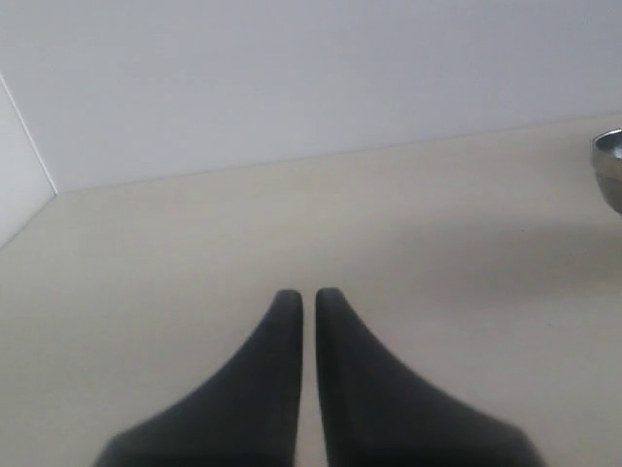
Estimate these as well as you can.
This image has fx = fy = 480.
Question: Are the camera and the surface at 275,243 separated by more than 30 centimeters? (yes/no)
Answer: yes

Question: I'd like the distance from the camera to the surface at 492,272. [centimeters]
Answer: 41.5 centimeters

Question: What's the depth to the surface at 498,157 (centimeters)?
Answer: 61.8 centimeters

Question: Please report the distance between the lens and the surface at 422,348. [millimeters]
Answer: 354 millimeters

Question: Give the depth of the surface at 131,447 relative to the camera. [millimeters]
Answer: 54 millimeters

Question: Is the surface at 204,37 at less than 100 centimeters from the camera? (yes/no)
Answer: yes

